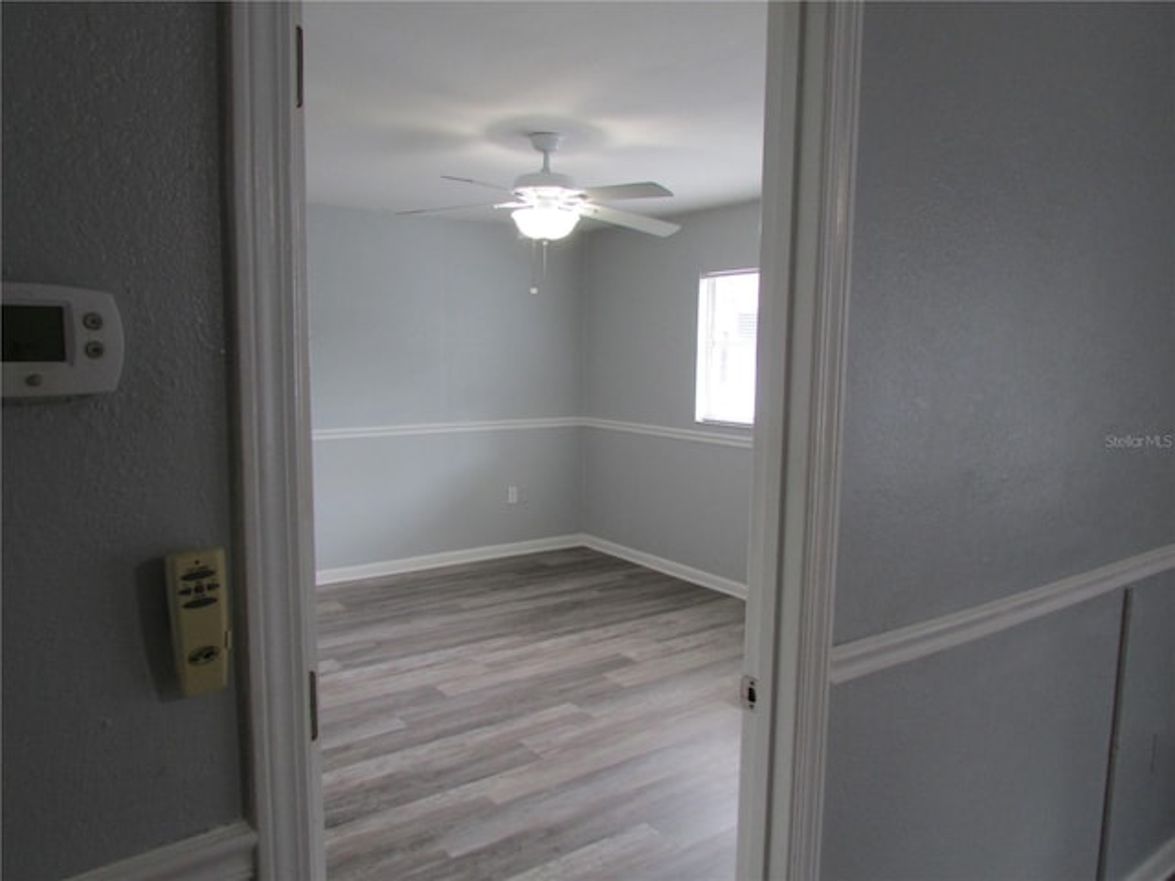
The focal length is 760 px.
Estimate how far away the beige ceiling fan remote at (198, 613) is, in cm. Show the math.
Edges: (194, 550), (205, 693)
Physical size ~ 13.5 cm
Size in the image = sqrt((205 - 194)**2 + (693 - 550)**2) = 143 px
Distance from the camera = focal length * physical size / size in the image = 760 * 13.5 / 143 = 71.7 cm
